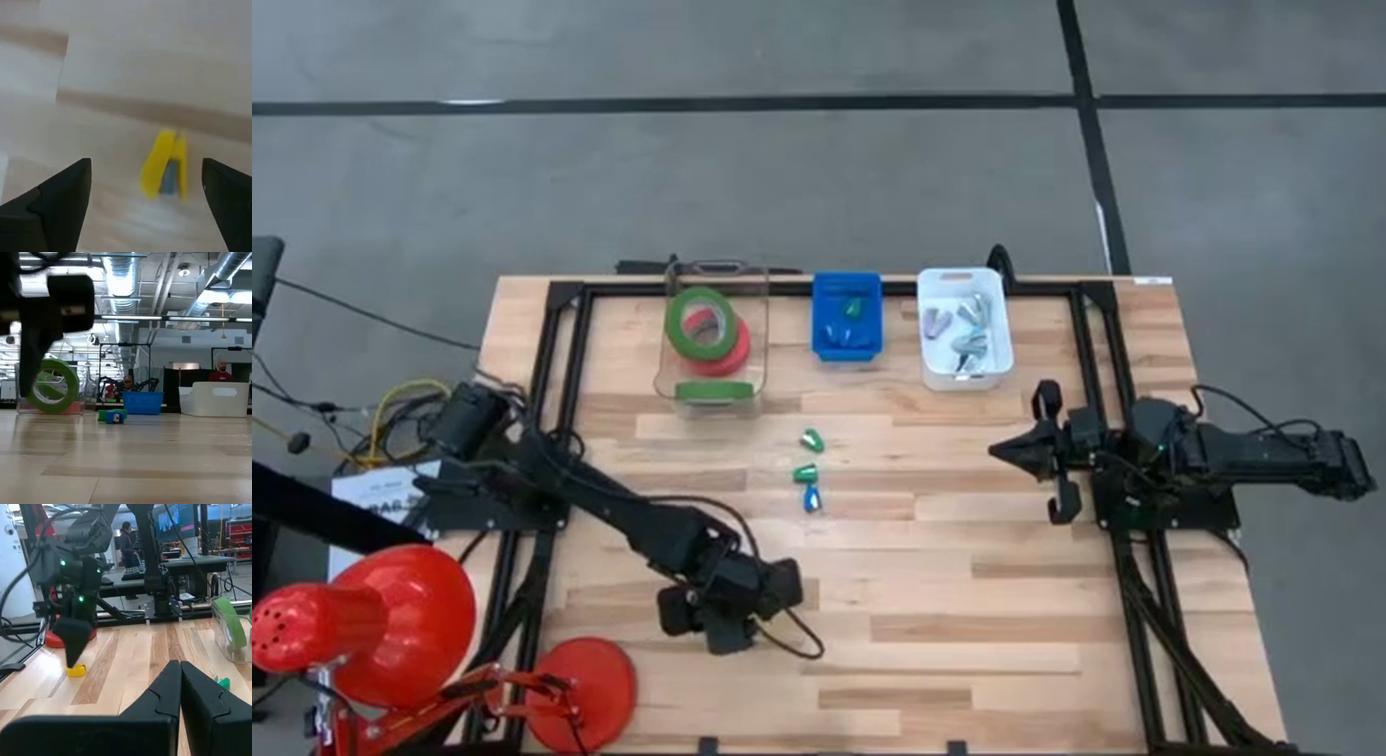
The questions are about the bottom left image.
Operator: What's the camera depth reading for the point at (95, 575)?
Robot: 445 mm
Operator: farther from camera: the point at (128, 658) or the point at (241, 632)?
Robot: the point at (128, 658)
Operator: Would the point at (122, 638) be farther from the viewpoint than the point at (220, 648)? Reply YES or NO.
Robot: YES
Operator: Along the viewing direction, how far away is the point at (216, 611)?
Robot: 488 mm
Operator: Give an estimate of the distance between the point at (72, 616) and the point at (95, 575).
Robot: 89 mm
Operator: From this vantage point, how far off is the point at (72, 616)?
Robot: 440 mm
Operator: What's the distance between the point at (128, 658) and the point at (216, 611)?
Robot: 229 mm
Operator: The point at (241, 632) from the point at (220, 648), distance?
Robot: 91 mm
